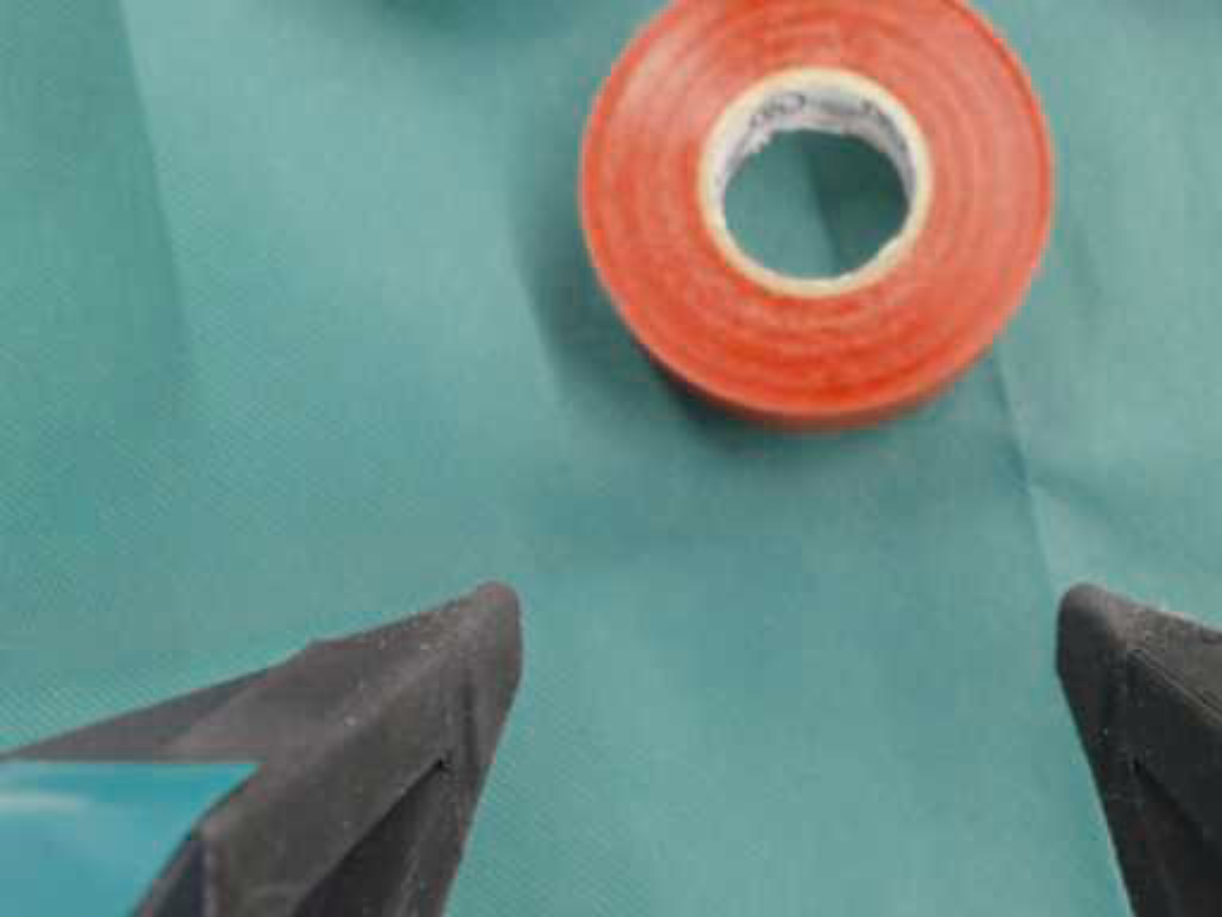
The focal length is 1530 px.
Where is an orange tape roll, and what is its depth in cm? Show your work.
Position in the image: (915, 77)
Endpoints: (583, 213), (1048, 213)
Span in pixels = 1048 − 583 = 465 px
True span ≈ 7.3 cm
Distance from the camera = focal length × true span / span in pixels = 1530 × 7.3 / 465 = 24.0 cm
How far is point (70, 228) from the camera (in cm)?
26.1
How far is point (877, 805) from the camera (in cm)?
25.0
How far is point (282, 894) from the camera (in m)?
0.105
